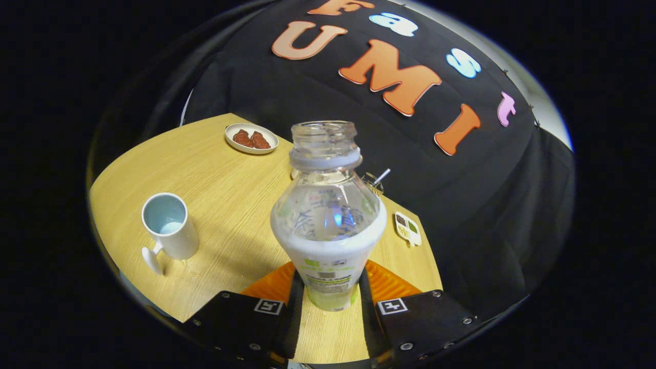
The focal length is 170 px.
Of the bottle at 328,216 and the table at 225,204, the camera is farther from the table.
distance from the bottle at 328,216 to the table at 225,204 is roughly 33.3 cm
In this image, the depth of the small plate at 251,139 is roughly 52.5 cm.
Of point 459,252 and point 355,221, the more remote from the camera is point 459,252.
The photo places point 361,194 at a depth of 8.2 cm.
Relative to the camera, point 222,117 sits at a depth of 59.9 cm.
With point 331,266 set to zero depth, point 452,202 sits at 66.4 cm.
